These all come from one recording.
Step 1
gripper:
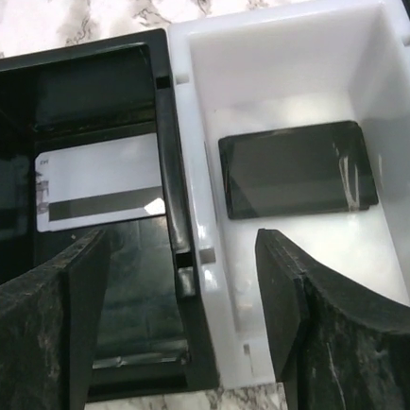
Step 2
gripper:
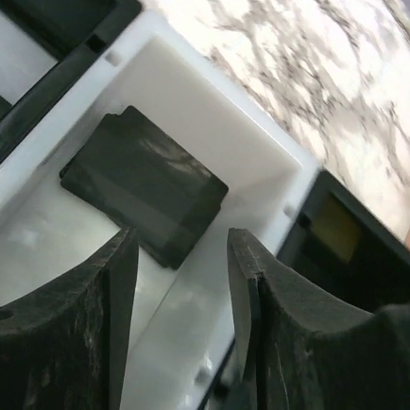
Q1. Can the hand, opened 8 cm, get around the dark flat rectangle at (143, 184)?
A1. Yes.

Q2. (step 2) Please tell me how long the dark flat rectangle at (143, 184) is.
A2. The physical length of the dark flat rectangle at (143, 184) comes to roughly 9.0 cm.

